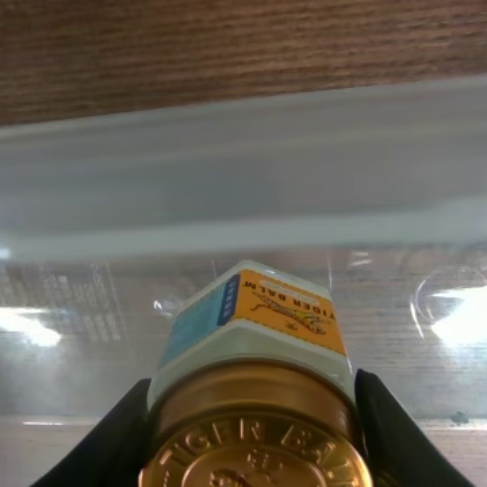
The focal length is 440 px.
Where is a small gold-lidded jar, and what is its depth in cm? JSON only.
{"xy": [257, 426], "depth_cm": 6.9}
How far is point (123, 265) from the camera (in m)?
0.142
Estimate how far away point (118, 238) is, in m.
0.138
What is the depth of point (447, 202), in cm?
12.0
